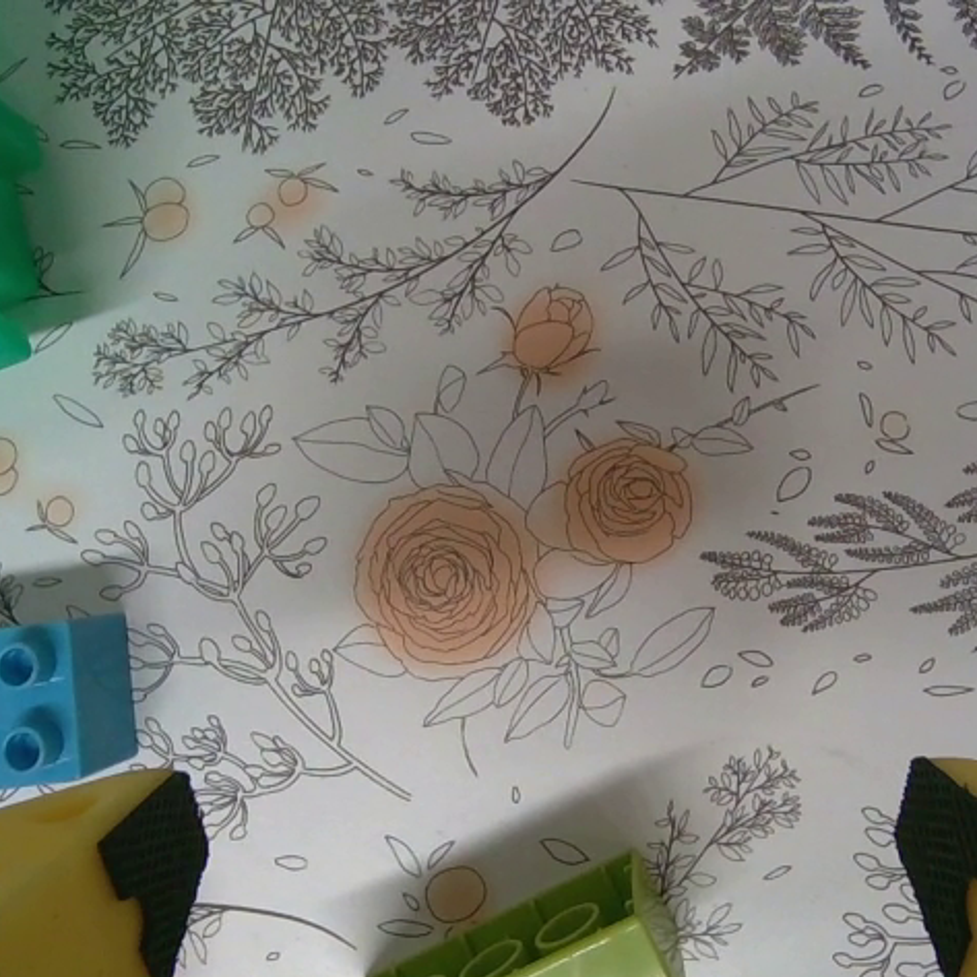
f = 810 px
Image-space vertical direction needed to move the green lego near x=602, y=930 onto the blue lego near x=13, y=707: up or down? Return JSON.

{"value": "up"}

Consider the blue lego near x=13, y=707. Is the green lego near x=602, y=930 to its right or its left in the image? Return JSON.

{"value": "right"}

